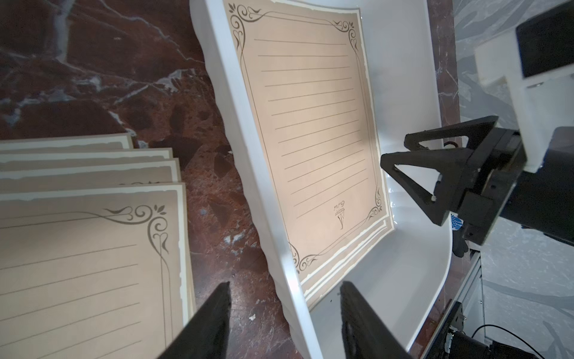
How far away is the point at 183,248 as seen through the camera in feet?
0.46

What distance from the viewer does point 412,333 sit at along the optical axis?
0.669 ft

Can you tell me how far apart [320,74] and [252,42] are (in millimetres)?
80

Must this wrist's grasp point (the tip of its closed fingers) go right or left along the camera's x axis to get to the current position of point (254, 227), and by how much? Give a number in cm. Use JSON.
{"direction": "left", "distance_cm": 2.8}

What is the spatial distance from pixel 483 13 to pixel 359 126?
0.56 m

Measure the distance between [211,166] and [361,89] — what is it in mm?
208

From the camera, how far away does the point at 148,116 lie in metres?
0.13

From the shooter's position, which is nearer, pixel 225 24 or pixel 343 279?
pixel 225 24

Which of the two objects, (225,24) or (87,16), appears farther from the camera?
(87,16)

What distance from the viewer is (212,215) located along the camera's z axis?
0.16m

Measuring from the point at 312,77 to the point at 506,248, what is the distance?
29.61 inches

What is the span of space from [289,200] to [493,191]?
6.05 inches

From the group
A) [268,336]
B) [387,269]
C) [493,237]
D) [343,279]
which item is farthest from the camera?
[493,237]

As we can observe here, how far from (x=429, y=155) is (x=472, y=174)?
3.3 centimetres

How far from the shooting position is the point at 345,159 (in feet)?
0.79

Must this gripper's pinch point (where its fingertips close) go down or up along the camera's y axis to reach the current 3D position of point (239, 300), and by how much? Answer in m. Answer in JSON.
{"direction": "down", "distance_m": 0.047}

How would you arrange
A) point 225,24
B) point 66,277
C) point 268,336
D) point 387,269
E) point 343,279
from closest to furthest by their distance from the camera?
point 225,24, point 66,277, point 268,336, point 343,279, point 387,269

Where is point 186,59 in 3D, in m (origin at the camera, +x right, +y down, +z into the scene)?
(-0.073, -0.082, 0.147)

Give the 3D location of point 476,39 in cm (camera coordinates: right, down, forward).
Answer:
(49.1, -33.6, 51.6)

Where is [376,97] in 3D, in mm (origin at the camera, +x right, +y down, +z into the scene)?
(121, -101, 268)

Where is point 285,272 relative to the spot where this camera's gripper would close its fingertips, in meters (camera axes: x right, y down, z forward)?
(0.000, -0.002, 0.017)

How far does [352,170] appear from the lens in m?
0.25

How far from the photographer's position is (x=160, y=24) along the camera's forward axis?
13.8 centimetres

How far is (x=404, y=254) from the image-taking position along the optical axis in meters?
0.28

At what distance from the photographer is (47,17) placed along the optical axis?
0.355ft

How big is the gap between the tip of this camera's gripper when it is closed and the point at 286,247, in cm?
2.1
